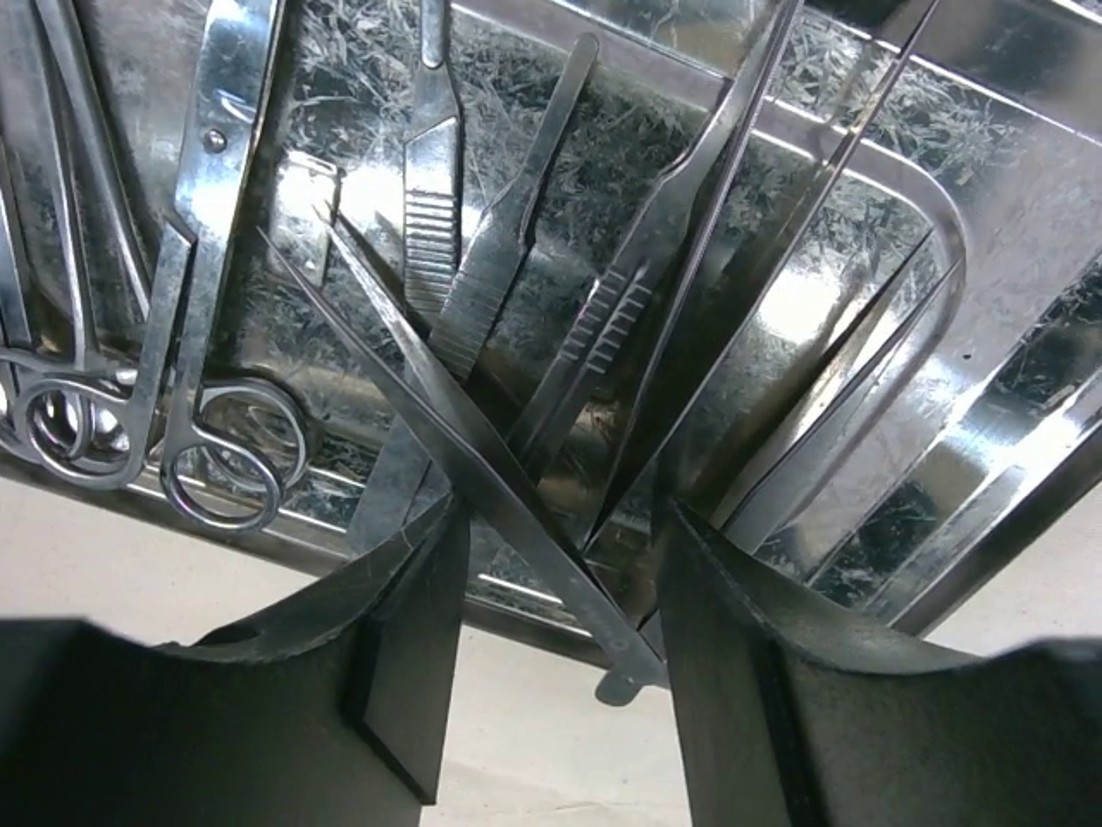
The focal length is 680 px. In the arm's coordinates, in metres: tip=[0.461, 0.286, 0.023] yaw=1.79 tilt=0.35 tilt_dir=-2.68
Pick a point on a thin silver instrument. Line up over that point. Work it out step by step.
Thin silver instrument: pixel (434, 138)
Spot straight below the gripper: (558, 505)
Gap right in the picture ≈ -0.020 m
Gap up in the picture ≈ 0.076 m
Picture right, in the arm's axes = (cos(yaw), sin(yaw)) = (cos(1.79), sin(1.79)) = (-0.217, 0.976)
Picture up, in the arm's axes = (-sin(yaw), cos(yaw)) = (-0.976, -0.217)
Move = gap right × picture right + gap up × picture up = -0.020 × (-0.217, 0.976) + 0.076 × (-0.976, -0.217) = (-0.070, -0.036) m
Goal = tip + move = (0.461, 0.286) + (-0.070, -0.036) = (0.391, 0.250) m
Distance to move = √((-0.070)² + (-0.036)²) = 0.079 m
Lined up to begin with (within 0.02 m)? 0.079 ≥ 0.02, so no
